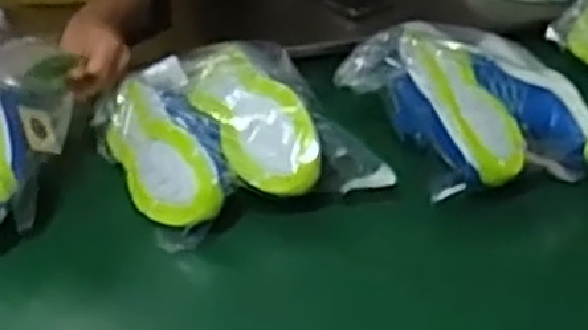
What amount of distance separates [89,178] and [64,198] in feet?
0.096

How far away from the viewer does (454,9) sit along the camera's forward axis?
125.9 cm

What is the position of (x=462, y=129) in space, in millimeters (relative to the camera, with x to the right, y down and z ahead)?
(146, -31, 816)

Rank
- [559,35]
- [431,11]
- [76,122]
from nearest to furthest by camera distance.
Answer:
[76,122], [559,35], [431,11]

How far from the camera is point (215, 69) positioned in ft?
2.994

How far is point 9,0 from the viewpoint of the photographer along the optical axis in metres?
1.267

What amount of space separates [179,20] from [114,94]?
0.279m

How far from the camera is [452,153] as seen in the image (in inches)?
32.24

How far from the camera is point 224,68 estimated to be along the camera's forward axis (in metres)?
0.909

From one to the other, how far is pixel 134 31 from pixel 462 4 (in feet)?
1.591

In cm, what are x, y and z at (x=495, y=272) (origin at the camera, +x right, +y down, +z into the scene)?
(18.3, 9.7, 86.2)

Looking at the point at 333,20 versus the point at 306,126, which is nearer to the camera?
the point at 306,126

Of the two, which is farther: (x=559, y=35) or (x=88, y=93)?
(x=559, y=35)

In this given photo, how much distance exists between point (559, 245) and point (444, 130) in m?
0.151

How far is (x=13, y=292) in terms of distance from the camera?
0.764 meters

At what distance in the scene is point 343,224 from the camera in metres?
0.850

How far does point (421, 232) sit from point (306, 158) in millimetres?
137

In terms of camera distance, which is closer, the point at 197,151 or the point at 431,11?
the point at 197,151

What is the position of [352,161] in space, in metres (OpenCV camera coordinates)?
(0.056, -0.004, 0.891)

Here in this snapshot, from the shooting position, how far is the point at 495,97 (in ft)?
2.970

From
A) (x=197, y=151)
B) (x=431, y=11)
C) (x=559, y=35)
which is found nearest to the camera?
(x=197, y=151)

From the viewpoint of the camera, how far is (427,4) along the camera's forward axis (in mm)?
1242

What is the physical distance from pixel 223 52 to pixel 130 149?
133 millimetres
